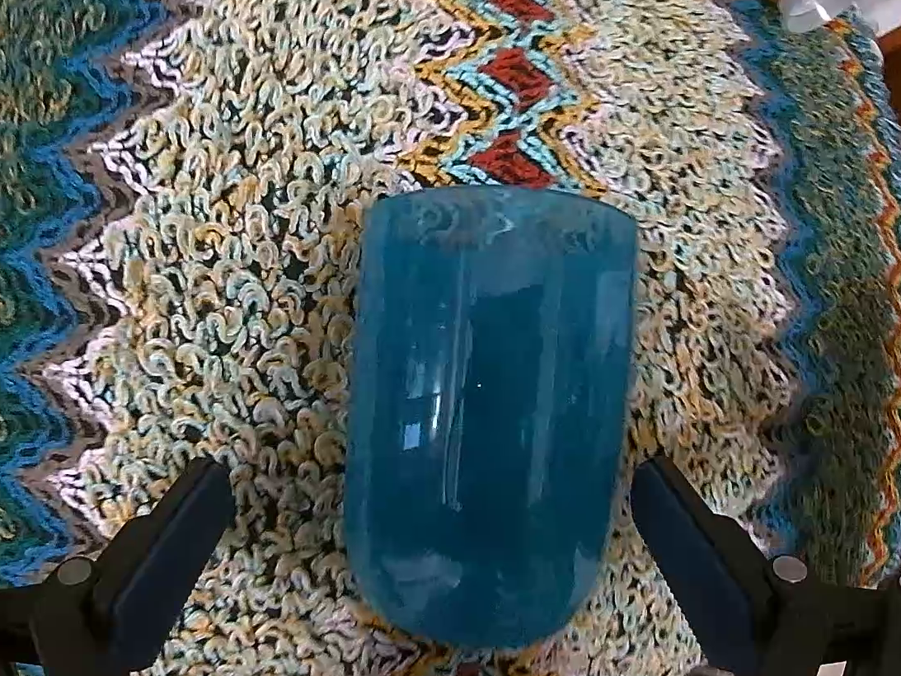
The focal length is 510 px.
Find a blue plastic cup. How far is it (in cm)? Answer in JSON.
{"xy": [495, 303], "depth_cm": 9.8}
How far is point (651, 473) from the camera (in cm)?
9.9
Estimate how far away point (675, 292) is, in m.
0.176
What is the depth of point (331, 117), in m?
0.155
